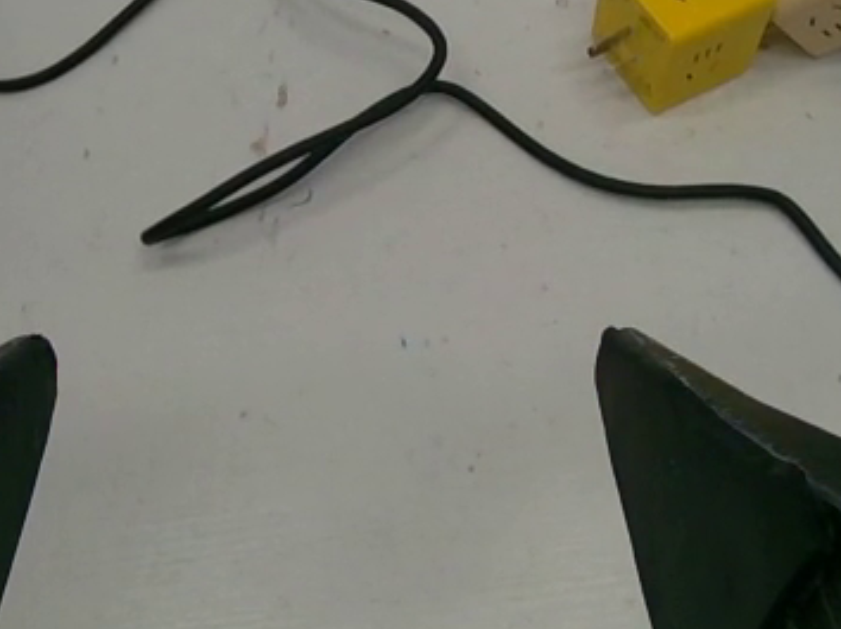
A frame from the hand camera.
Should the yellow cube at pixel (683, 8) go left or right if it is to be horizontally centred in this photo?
Left
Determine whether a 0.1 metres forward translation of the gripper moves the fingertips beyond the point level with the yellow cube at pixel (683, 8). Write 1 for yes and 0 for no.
0
